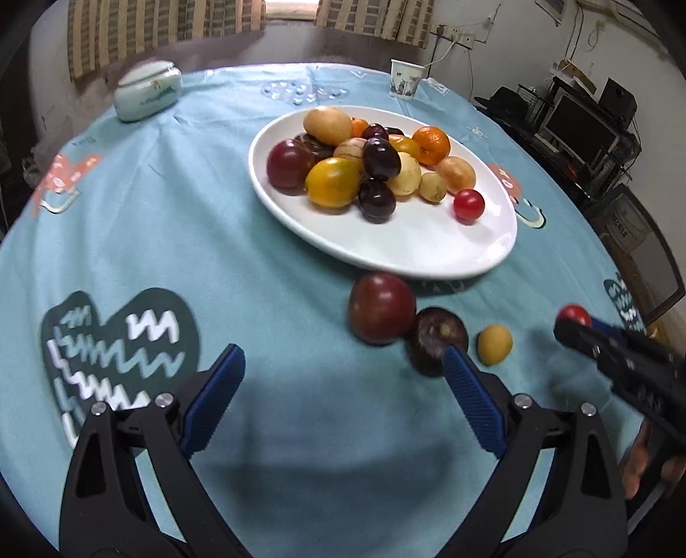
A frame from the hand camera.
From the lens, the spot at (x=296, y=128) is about 24.9 cm away.
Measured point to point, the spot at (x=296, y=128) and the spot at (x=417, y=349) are 24.3 cm apart.
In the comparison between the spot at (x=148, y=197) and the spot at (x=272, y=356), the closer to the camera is the spot at (x=272, y=356).
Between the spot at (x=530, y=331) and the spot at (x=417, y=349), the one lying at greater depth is the spot at (x=530, y=331).
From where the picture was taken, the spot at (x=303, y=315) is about 15.7 cm away.
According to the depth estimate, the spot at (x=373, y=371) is 14.3 cm from the camera.
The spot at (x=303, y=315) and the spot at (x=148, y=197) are 19.0 cm apart.
